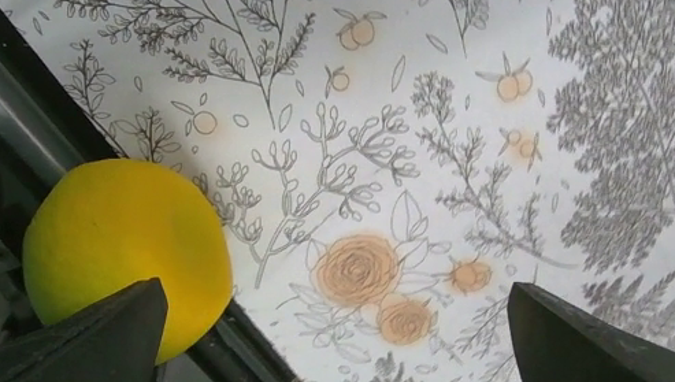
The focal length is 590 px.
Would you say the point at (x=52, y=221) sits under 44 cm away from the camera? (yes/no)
Yes

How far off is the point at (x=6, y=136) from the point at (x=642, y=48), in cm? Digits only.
26

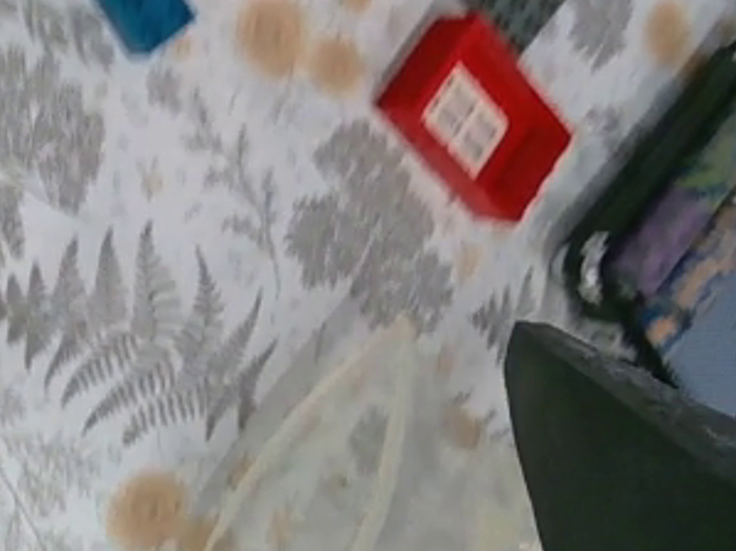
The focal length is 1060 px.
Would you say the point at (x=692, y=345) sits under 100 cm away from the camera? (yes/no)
Yes

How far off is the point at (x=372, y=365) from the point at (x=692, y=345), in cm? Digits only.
23

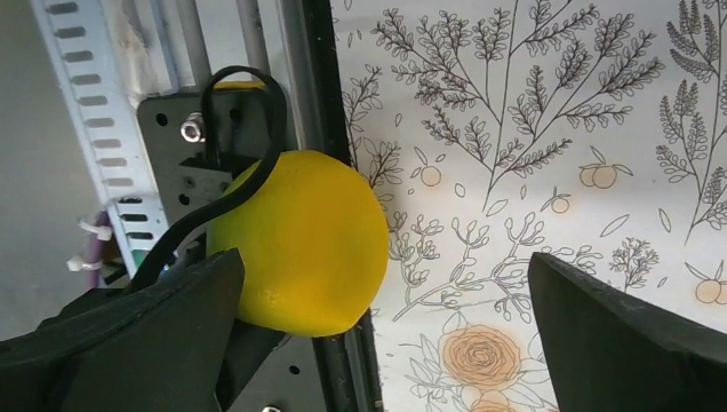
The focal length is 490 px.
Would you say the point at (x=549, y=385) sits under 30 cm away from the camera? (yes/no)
Yes

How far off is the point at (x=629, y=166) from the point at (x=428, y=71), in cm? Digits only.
9

